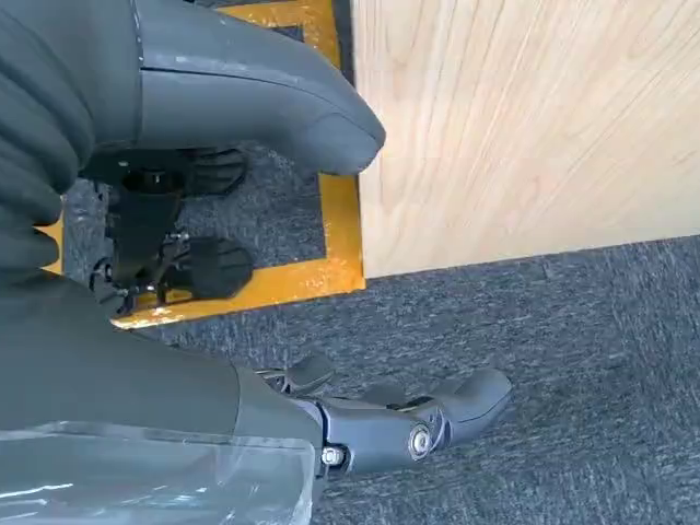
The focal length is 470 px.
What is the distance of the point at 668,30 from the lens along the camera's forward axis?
29.5 centimetres

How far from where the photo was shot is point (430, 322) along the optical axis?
0.732m

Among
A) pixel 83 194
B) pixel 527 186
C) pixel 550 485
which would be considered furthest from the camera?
pixel 83 194

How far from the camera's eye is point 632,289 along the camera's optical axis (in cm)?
72.9

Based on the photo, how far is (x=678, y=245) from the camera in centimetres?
74.6

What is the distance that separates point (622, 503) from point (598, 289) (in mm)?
316

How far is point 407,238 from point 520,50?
333 millimetres

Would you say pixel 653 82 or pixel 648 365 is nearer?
pixel 653 82

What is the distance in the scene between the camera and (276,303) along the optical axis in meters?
0.756

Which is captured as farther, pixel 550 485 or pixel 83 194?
pixel 83 194

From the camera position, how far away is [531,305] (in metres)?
0.731

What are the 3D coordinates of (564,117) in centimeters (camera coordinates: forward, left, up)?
(37.9, -17.8, 12.0)

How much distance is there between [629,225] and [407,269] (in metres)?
0.334

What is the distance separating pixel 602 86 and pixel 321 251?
505mm

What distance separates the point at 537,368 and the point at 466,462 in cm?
17.7

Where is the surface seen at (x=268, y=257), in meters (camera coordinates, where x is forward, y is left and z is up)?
(0.778, 0.130, 0.008)

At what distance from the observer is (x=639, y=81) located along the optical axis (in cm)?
34.3

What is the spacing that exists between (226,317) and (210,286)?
2.19 inches

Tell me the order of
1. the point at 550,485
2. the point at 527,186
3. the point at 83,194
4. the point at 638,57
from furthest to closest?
the point at 83,194
the point at 550,485
the point at 527,186
the point at 638,57

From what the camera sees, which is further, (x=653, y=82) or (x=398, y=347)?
(x=398, y=347)

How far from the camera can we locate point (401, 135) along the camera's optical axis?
14.99 inches

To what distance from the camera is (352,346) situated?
73.1 cm

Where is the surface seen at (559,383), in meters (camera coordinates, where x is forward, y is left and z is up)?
(0.696, -0.318, -0.184)
